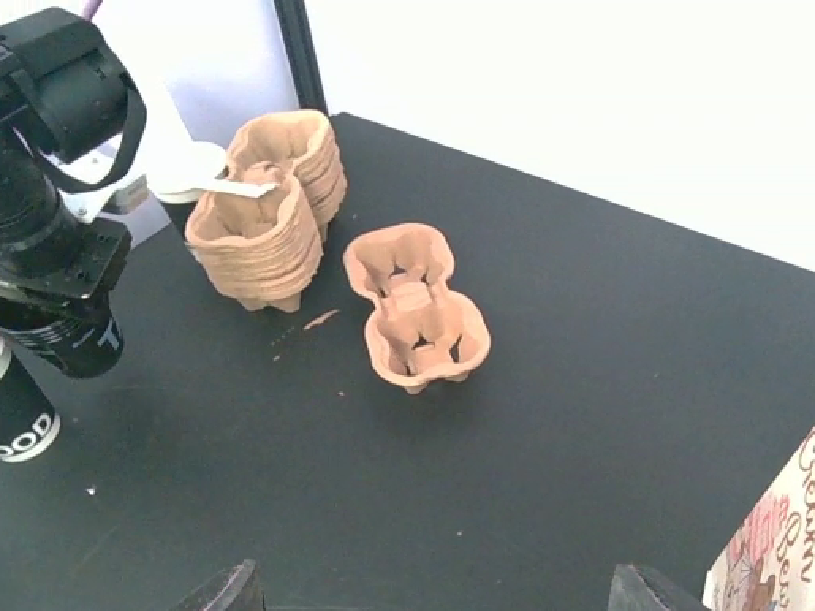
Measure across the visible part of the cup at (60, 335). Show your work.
Physical span ≈ 9.3 cm
Edges: (4, 333), (122, 338)
Apparent span = √((122 − 4)² + (338 − 333)²) = 118 px
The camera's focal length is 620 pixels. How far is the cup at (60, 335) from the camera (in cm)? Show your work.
Distance = focal length × physical span / apparent span = 620 × 9.3 / 118 = 48.9 cm
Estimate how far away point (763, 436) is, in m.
0.50
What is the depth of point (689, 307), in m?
0.60
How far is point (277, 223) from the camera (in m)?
0.56
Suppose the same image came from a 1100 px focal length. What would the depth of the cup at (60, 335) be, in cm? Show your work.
Distance = focal length × physical span / apparent span = 1100 × 9.3 / 118 = 86.7 cm
